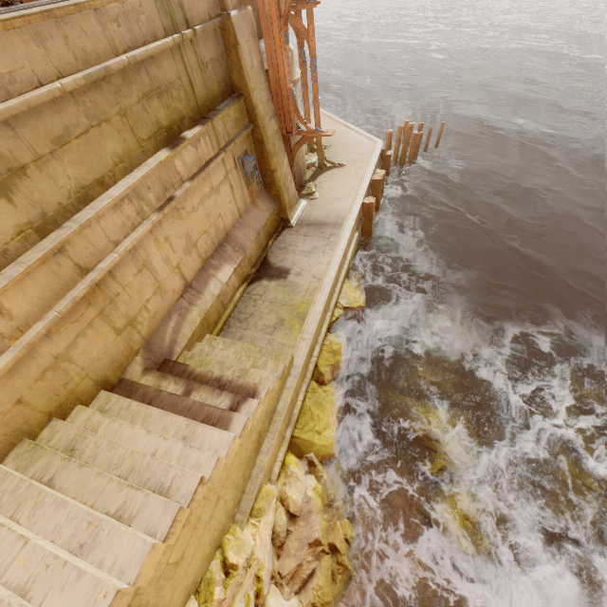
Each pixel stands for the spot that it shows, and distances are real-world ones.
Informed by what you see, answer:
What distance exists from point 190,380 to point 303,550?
12.1 ft

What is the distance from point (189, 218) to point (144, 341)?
2.78 m

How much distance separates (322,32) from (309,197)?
49.1 metres

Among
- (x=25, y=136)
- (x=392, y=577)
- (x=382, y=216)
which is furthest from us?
(x=382, y=216)

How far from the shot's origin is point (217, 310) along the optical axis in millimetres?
7609

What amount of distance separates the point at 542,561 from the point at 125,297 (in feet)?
29.9

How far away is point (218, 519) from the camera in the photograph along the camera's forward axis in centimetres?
453

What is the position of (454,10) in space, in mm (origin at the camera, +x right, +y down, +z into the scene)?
(21994, -42539, 44125)

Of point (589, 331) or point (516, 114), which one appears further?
point (516, 114)

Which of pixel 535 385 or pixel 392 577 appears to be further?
pixel 535 385

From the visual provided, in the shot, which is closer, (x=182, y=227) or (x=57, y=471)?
(x=57, y=471)

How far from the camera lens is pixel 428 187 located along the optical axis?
15.2m

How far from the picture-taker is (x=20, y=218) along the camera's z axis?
155 inches

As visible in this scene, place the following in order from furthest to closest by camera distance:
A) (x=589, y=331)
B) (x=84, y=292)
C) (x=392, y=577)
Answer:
1. (x=589, y=331)
2. (x=392, y=577)
3. (x=84, y=292)

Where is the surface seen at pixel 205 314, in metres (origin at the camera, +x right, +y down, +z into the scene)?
(-2.31, 0.26, 7.14)

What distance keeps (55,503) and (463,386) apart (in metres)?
8.47

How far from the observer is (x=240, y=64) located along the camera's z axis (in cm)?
725

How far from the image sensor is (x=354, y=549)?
5910 mm

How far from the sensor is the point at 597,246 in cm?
1141

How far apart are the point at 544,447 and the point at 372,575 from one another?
186 inches

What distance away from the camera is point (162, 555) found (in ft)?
10.9

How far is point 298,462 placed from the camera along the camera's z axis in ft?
21.7

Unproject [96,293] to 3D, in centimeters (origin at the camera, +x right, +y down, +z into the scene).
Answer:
(-335, -16, 490)
